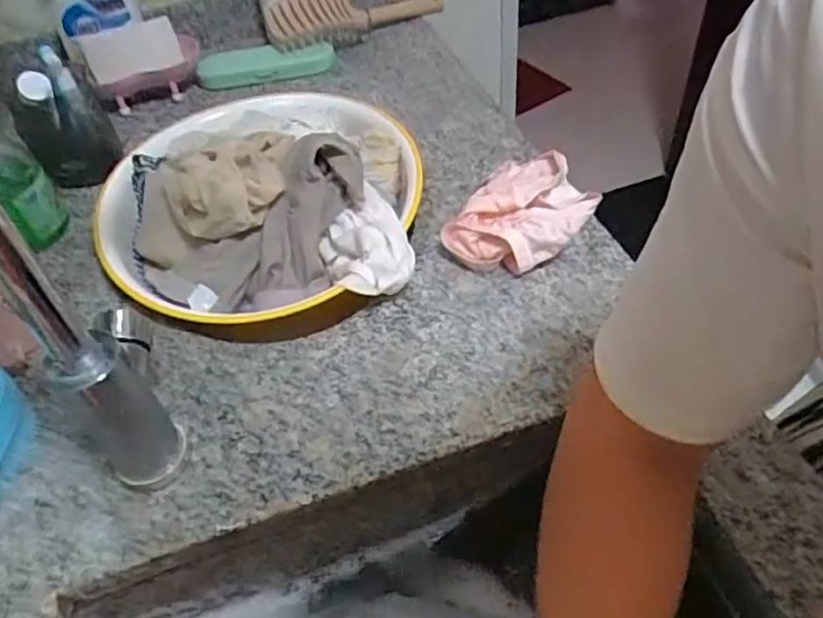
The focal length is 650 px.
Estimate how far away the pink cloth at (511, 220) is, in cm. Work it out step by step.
Edges: (566, 158), (461, 262)
Real span ≈ 13.3 cm
Apparent span = √((566 - 461)² + (262 - 158)²) = 148 px
Depth = focal length × real span / apparent span = 650 × 13.3 / 148 = 58.4 cm
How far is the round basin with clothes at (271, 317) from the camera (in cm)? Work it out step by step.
Edges: (92, 217), (416, 217)
Real span ≈ 30.3 cm
Apparent span = 416 - 92 = 324 px
Depth = focal length × real span / apparent span = 650 × 30.3 / 324 = 60.8 cm
